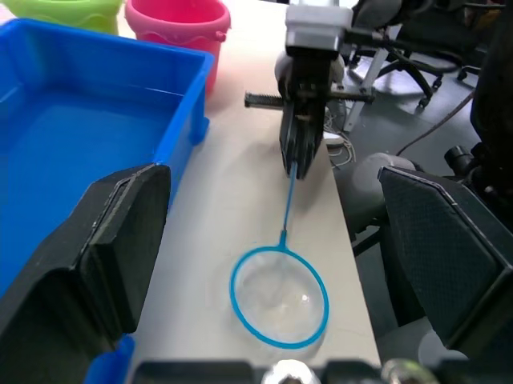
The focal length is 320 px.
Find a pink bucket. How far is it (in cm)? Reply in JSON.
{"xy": [179, 31], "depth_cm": 29.8}
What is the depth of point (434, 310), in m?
0.072
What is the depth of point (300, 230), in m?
0.254
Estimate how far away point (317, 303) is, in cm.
21.0
